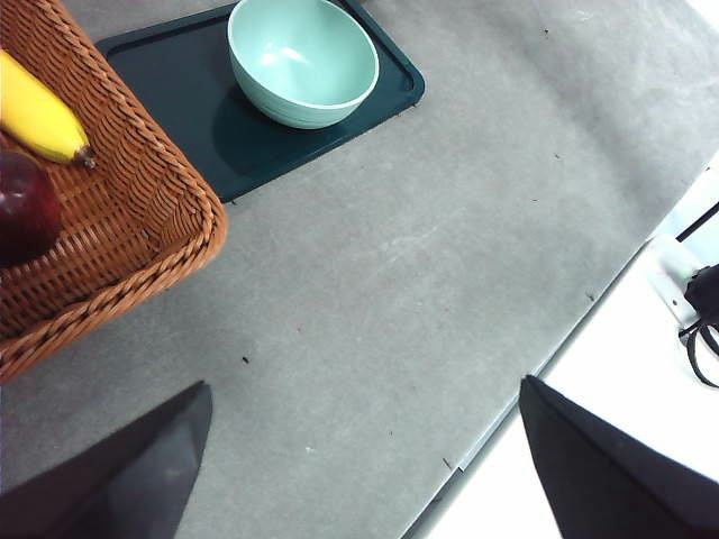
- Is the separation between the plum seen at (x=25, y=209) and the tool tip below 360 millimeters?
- Yes.
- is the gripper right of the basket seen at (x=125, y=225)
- Yes.
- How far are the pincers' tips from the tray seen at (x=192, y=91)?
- 37.0 centimeters.
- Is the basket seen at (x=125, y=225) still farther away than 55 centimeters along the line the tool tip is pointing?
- No.
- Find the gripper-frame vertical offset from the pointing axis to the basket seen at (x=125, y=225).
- Down 2.1 centimeters.
